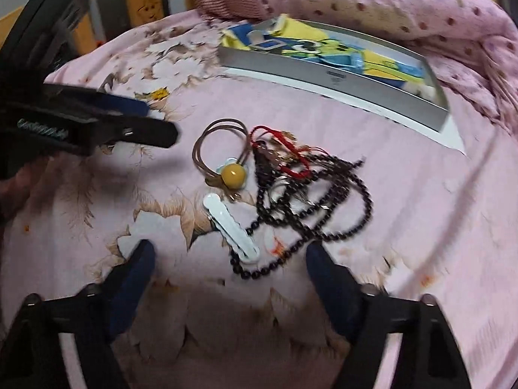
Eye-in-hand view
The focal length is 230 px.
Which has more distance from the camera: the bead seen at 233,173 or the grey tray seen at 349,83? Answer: The grey tray.
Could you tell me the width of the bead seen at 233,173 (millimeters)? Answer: 17 millimeters.
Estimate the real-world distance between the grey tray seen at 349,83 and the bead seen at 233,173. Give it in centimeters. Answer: 20.3 centimeters.
